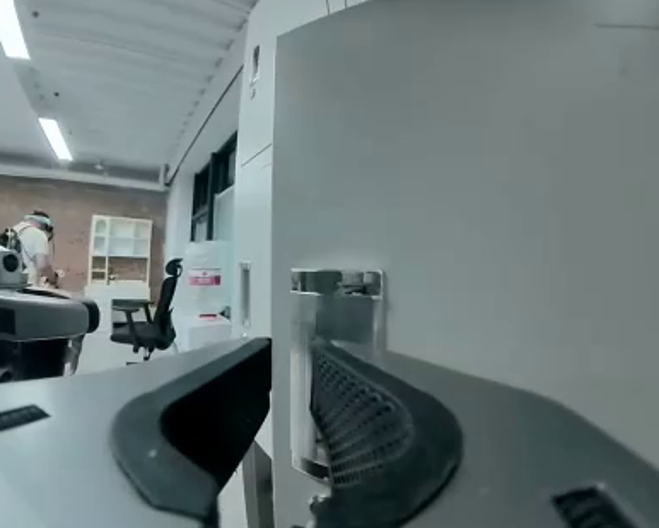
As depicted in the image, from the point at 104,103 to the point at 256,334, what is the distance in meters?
3.17

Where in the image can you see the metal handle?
(337, 339)

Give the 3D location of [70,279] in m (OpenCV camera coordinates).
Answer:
(-3.976, 0.441, 2.927)

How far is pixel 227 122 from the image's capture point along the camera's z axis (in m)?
2.19

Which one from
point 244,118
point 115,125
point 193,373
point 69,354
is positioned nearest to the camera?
point 193,373

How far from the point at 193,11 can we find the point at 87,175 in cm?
346.8

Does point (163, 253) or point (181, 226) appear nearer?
point (181, 226)

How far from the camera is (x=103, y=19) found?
33.83 inches

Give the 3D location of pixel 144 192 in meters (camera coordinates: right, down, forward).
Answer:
(-3.164, -1.137, 3.628)

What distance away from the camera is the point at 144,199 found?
363.2 cm

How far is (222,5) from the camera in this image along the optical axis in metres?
1.09

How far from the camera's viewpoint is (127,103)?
6.182ft

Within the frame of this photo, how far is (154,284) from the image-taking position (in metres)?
3.78

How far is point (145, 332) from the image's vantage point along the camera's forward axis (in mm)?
2092

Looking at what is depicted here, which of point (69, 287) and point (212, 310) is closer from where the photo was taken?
point (212, 310)

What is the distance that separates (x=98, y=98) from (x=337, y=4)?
306.6cm

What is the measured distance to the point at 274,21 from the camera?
0.34 metres

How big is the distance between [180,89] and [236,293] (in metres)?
2.58
